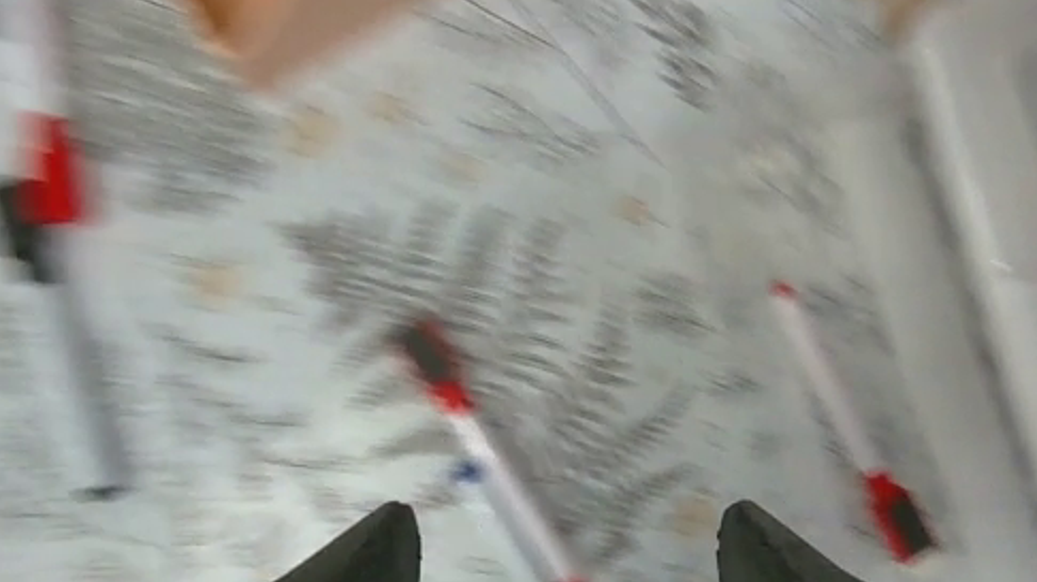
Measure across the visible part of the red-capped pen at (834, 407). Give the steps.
True size ≈ 10.3 cm
Edges: (769, 292), (918, 555)
Size in the image = √((918 − 769)² + (555 − 292)²) = 302 px
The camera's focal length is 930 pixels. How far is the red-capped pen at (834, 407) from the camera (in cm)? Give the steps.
Depth = focal length × true size / size in the image = 930 × 10.3 / 302 = 31.7 cm
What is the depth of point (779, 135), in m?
0.323
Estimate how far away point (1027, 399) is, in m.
0.258
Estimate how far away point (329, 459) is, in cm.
30.7
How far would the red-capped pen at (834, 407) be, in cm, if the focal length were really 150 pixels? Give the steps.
Depth = focal length × true size / size in the image = 150 × 10.3 / 302 = 5.1 cm
